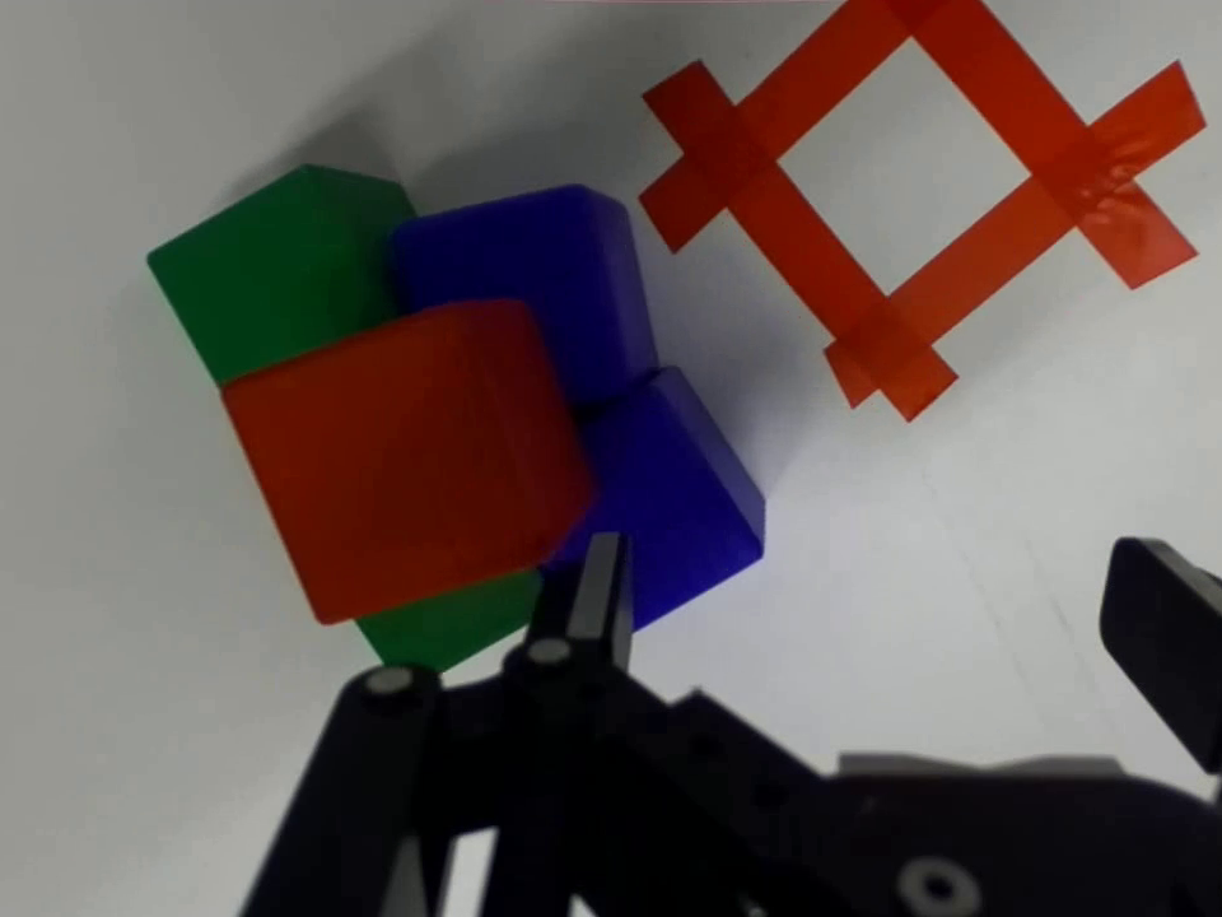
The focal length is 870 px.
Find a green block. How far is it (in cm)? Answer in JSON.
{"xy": [275, 275], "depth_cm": 20.5}
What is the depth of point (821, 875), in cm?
7.2
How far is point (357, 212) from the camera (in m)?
0.21
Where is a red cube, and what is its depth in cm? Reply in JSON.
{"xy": [405, 428], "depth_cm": 15.8}
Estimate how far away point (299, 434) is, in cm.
16.0
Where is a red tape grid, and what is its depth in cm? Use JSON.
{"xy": [1083, 161], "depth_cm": 22.9}
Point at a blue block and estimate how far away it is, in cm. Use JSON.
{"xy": [682, 501], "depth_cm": 20.6}
